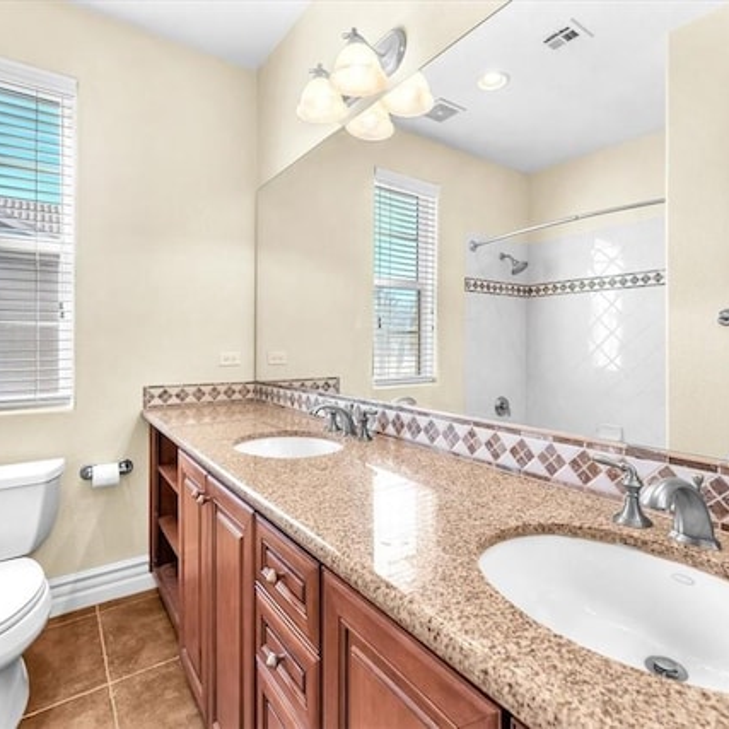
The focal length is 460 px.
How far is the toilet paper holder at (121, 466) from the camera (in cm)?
213.1
